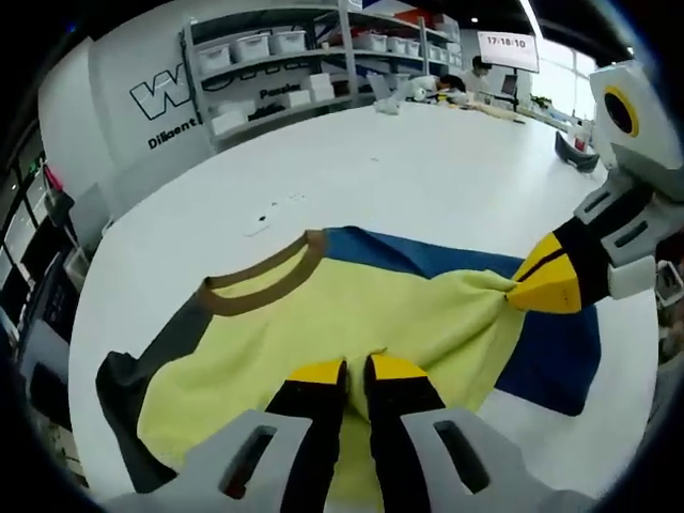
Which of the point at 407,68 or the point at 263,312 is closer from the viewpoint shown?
the point at 263,312

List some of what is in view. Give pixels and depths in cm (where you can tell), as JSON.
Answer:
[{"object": "white table", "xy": [428, 183], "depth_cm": 30.7}, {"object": "brown collar", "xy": [268, 280], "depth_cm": 20.5}, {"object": "blue template", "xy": [556, 353]}, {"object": "grey sleeve", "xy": [171, 342], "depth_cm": 15.9}, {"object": "yellow garment", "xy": [353, 321], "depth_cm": 16.3}]

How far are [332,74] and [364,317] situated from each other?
3.072 m

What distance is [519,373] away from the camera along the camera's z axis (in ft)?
0.358

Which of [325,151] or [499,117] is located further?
[499,117]

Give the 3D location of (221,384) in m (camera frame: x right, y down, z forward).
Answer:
(-0.092, 0.094, 0.128)

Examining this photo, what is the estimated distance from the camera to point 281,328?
164mm

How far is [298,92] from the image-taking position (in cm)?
172.8

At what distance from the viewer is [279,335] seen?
0.523 feet

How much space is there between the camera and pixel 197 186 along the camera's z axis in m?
0.457

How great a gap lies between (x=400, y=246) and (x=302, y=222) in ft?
0.403

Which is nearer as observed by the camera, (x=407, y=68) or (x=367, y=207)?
(x=367, y=207)

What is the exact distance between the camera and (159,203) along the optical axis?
447mm

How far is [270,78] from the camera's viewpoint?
72.23 inches

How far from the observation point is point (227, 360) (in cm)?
14.1

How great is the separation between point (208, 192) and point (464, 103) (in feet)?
4.303

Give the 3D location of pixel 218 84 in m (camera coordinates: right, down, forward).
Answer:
(-1.291, -1.722, 1.512)

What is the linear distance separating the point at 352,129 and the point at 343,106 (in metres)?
2.336
